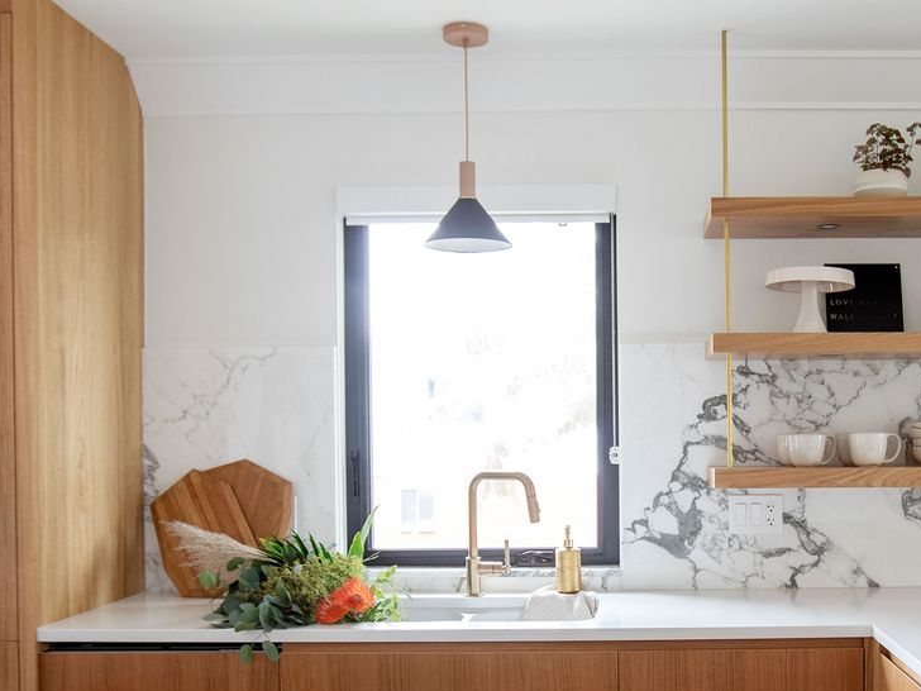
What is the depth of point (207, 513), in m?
2.916
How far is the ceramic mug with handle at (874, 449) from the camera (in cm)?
266.8
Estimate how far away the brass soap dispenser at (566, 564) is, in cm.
282.0
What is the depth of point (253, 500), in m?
2.934
